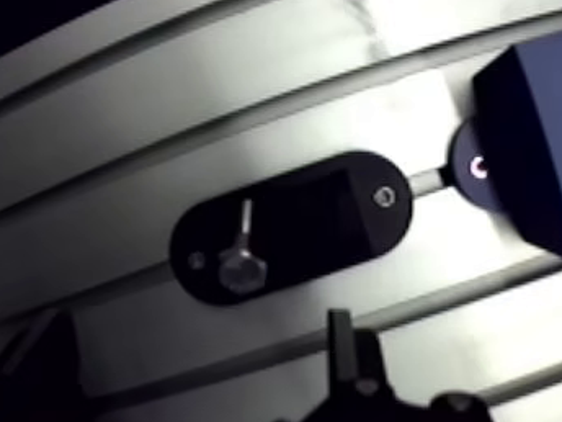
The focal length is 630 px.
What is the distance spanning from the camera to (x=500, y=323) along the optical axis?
0.845 feet

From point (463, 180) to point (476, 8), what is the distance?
76 mm

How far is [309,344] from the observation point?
0.905 ft

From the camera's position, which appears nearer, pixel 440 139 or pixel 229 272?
pixel 229 272

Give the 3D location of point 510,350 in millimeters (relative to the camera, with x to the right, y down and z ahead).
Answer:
(101, 60, 257)

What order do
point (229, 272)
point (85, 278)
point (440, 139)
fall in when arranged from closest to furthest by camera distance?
point (229, 272) → point (440, 139) → point (85, 278)

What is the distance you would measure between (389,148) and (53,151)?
151mm

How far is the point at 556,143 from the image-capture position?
0.18 metres

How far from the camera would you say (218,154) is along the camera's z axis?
0.27 metres

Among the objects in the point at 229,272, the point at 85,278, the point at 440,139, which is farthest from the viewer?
the point at 85,278

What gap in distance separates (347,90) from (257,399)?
141 mm

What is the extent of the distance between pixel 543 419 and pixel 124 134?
0.23 metres

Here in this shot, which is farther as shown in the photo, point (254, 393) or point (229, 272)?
point (254, 393)

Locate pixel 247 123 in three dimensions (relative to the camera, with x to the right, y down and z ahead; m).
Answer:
(-0.015, -0.038, 0.272)

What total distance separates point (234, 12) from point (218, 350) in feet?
0.49

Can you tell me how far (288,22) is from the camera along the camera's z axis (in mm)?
260

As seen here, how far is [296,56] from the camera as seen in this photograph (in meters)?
0.26

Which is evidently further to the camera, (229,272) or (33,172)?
(33,172)

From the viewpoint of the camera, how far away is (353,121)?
0.26m

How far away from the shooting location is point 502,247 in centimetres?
25.6

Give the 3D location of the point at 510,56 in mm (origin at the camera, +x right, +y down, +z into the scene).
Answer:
(75, -52, 194)

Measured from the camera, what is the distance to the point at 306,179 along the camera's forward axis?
25.6cm

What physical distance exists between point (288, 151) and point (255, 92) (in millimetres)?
29
